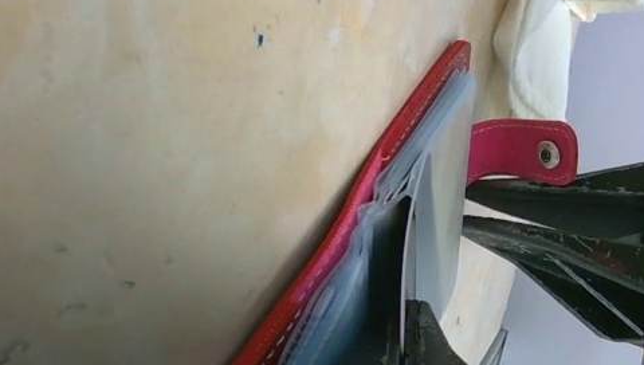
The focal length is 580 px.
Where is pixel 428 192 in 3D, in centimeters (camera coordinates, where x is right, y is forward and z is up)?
(2.8, 15.0, -0.3)

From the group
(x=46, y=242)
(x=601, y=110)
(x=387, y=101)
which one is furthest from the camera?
(x=601, y=110)

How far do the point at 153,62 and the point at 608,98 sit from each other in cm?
60.7

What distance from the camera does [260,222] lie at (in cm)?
9.3

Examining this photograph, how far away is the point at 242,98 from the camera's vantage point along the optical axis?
0.081 meters

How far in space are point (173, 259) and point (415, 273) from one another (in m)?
0.086

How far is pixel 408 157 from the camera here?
0.448 feet

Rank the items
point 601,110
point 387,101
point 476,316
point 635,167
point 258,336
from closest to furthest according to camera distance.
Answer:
point 258,336 < point 387,101 < point 635,167 < point 476,316 < point 601,110

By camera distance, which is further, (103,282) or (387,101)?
(387,101)

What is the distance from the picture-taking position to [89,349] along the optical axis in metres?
0.066

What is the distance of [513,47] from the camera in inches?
8.00

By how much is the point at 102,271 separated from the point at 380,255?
7.2 centimetres

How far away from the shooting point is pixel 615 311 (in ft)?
0.631

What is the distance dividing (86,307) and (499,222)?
15.7 cm

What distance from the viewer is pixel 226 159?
0.081 meters

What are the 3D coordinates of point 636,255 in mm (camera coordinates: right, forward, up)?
(96, 164, -22)

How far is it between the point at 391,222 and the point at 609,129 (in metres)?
0.536

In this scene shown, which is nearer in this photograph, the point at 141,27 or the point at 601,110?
the point at 141,27

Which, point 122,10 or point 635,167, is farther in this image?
point 635,167

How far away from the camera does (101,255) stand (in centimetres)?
6.5

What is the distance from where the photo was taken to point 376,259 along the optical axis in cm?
12.5

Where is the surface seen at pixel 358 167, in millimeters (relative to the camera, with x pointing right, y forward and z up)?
(8, 124, 3)

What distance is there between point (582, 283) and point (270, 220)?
0.468ft
